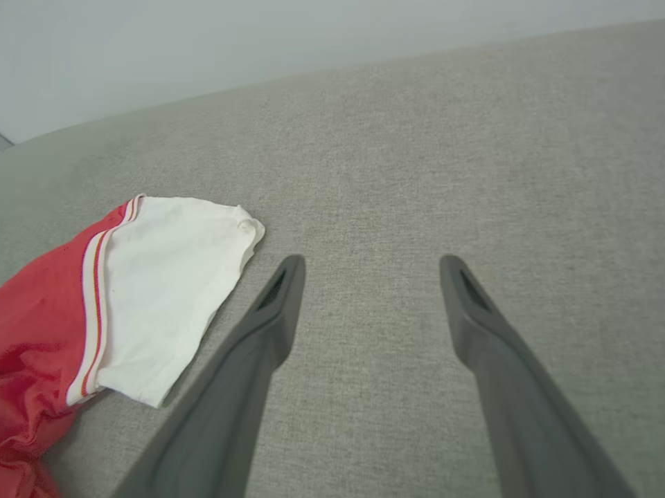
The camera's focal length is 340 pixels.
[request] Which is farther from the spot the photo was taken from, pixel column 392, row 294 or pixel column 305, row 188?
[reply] pixel column 305, row 188
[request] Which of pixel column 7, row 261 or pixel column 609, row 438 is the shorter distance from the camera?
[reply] pixel column 609, row 438
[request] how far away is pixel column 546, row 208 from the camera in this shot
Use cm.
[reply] approximately 18.2 centimeters
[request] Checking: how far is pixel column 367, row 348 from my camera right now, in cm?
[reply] approximately 17.4 centimeters
